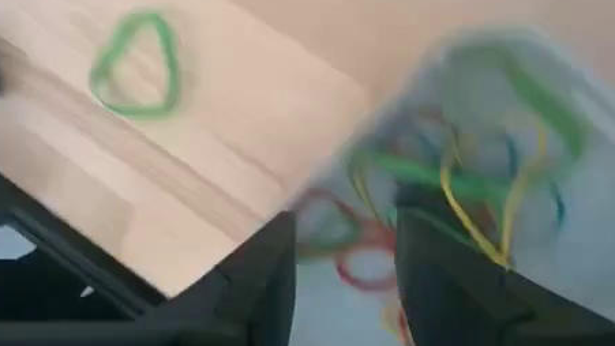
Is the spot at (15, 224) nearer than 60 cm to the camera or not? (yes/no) Yes
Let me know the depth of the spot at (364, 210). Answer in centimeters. Depth: 23.0 cm.
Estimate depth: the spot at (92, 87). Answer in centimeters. Looks like 26.2 cm.
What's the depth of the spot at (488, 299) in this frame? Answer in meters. Roughly 0.067 m.
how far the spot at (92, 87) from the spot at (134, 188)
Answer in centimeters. ~6.6 cm
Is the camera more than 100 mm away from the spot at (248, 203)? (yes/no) Yes
